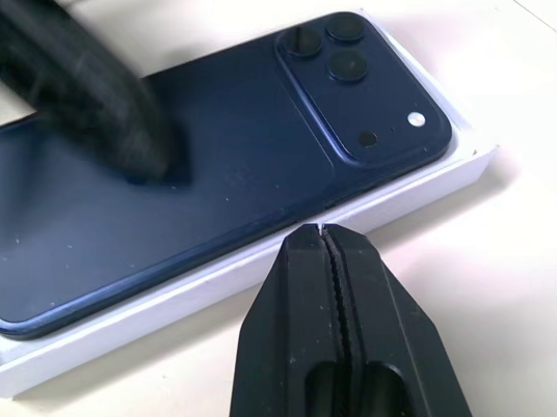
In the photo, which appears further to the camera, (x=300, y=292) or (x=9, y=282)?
(x=9, y=282)

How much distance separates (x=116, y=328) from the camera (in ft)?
0.387

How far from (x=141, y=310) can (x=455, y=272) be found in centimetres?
11.0

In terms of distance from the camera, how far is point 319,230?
0.299ft

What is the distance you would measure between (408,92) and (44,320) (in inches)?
5.52

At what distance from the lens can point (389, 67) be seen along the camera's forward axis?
0.160 m

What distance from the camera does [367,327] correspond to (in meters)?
0.062

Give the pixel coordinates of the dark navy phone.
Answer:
(237,138)

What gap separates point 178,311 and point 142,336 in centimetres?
1.6

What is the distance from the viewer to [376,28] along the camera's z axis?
0.175m

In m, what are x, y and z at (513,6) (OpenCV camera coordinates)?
(0.140, -0.120, 0.240)

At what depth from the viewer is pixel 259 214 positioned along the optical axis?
0.128 m

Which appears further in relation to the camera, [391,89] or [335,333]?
[391,89]

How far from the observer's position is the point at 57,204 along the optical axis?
0.407 feet

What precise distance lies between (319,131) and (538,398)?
114mm

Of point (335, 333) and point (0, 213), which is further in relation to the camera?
point (0, 213)

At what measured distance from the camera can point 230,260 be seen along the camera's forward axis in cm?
12.4

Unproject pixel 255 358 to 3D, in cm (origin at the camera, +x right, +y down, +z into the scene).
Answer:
(-0.3, 2.2, 6.0)
